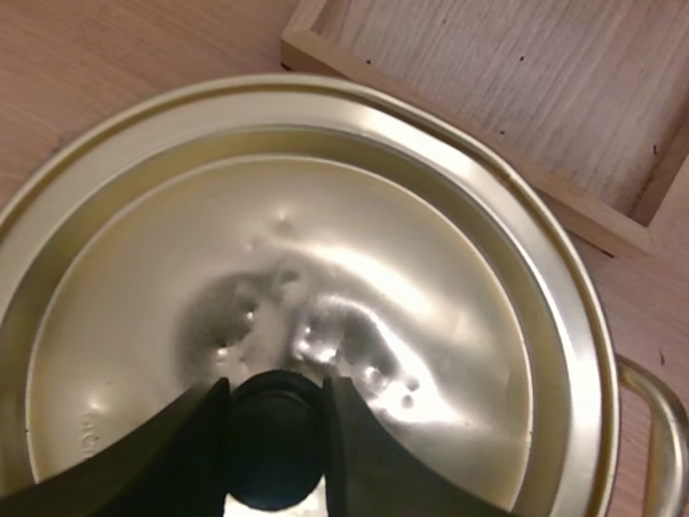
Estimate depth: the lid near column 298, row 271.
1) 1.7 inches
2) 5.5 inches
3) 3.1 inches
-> 2) 5.5 inches
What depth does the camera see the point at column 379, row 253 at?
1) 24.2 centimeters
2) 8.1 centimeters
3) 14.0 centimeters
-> 3) 14.0 centimeters
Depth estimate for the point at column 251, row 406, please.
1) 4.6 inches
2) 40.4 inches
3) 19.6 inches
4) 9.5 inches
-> 1) 4.6 inches
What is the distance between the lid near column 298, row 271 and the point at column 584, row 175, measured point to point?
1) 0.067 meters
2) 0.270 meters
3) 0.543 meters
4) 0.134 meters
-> 4) 0.134 meters
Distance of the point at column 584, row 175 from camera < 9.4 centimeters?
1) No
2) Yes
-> 1) No
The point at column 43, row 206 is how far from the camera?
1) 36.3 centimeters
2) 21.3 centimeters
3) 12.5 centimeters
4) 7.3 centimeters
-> 3) 12.5 centimeters
